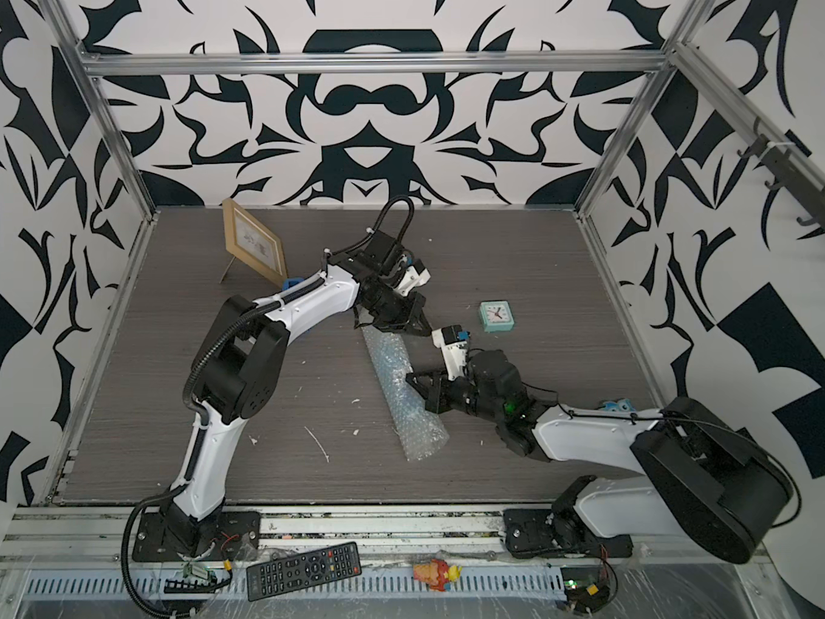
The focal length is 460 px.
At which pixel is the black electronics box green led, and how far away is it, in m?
(587, 589), 0.716 m
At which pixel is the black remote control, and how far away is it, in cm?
(302, 570), 71.1 cm
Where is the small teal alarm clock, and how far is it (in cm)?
(496, 316), 100.2 cm
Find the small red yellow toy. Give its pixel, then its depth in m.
(436, 574), 0.694 m
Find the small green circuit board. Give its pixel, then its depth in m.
(191, 570), 0.698 m
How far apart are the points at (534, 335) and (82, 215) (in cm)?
100.9
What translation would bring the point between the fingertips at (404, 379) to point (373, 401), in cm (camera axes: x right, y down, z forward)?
-5.6, 5.0, 3.2
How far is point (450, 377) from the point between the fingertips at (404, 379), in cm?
11.2
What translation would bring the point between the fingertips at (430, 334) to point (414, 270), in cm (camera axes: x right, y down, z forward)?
-3.4, -12.3, -1.7
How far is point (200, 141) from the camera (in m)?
1.11
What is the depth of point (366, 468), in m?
0.83
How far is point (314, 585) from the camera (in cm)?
70.9
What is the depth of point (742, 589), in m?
0.72
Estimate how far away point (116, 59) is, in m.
0.94
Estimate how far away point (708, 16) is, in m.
0.85
